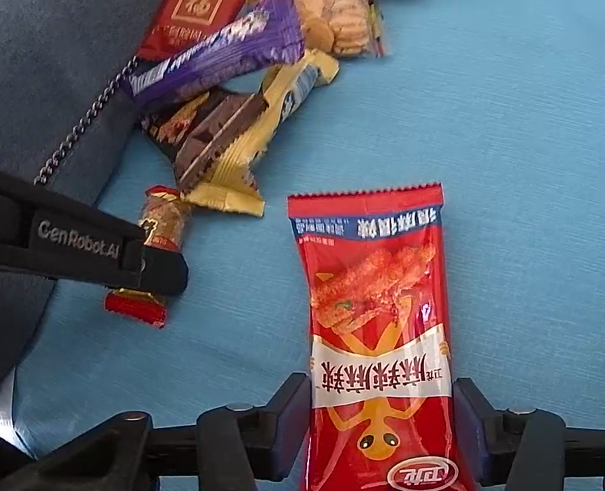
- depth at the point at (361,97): 26.4cm
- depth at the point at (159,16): 28.2cm
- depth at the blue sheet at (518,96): 24.2cm
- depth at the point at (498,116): 23.7cm
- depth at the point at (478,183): 21.8cm
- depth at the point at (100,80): 26.1cm
